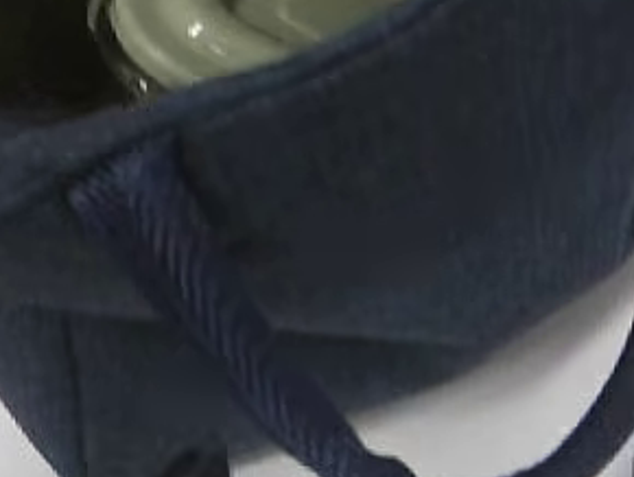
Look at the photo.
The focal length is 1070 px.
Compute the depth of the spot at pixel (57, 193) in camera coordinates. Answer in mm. approximately 173 mm
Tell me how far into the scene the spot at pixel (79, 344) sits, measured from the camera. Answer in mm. approximately 242 mm
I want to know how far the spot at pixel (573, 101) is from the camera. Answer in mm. approximately 208 mm
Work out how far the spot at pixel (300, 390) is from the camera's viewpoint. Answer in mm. approximately 181 mm
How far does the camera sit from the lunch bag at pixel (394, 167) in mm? approximately 191 mm
